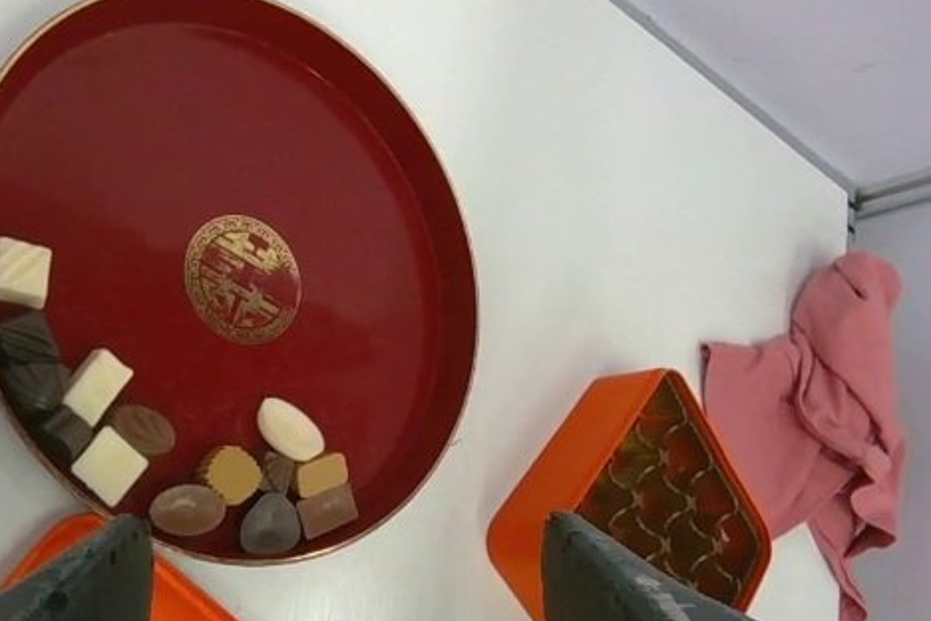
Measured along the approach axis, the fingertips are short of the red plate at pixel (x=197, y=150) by 32 centimeters.
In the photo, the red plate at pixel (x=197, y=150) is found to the left of the gripper.
